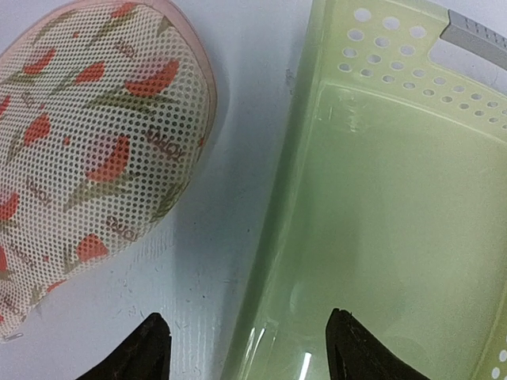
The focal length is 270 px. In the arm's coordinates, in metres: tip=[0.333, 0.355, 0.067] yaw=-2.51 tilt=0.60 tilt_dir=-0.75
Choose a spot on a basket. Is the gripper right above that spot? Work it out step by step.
Basket: pixel (386, 225)
Spot straight below the gripper: (264, 286)
Error right in the image ~ 0.080 m
Error up in the image ~ 0.036 m
Image right, in the arm's axes = (cos(yaw), sin(yaw)) = (cos(-2.51), sin(-2.51)) = (-0.807, -0.590)
Image up, in the arm's axes = (-sin(yaw), cos(yaw)) = (0.590, -0.807)
Move = error right * image right + error up * image up = 0.080 * (-0.807, -0.590) + 0.036 * (0.590, -0.807) = (-0.043, -0.076) m
Goal = tip + move = (0.333, 0.355) + (-0.043, -0.076) = (0.290, 0.279) m
Length of the move = sqrt((-0.043)**2 + (-0.076)**2) = 0.087 m
Lined up (within 0.02 m)? 0.087 >= 0.02, so no
